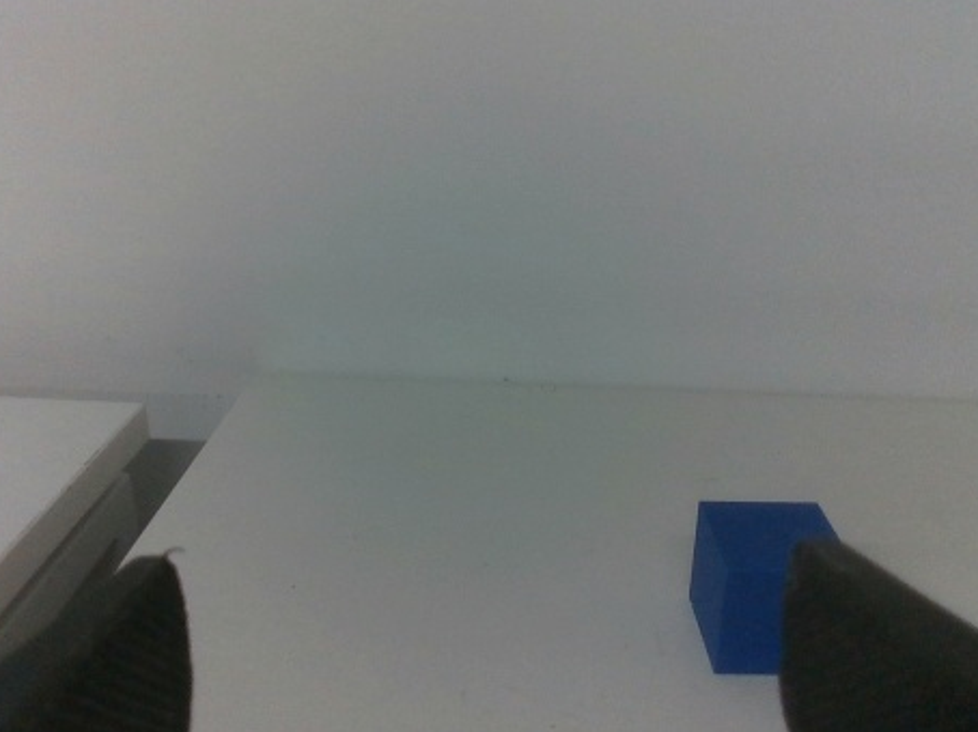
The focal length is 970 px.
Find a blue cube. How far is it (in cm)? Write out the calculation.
Location: (750, 532)
Opposite edges: (762, 502), (762, 672)
Size in the image = 672 - 502 = 170 px
True size ≈ 7.0 cm
Distance from the camera = focal length · true size / size in the image = 970 · 7.0 / 170 = 39.9 cm
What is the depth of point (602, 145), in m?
0.585
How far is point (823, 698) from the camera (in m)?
0.108
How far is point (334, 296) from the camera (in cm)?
63.9
